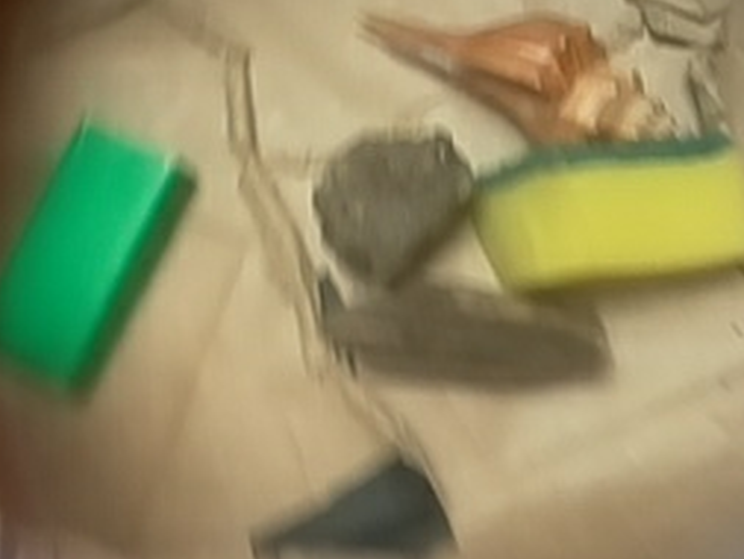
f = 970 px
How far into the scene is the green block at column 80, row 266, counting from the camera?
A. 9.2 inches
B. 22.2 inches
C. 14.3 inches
A
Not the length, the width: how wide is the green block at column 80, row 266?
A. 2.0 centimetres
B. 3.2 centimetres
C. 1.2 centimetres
B
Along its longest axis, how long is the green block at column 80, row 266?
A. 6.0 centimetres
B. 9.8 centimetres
A
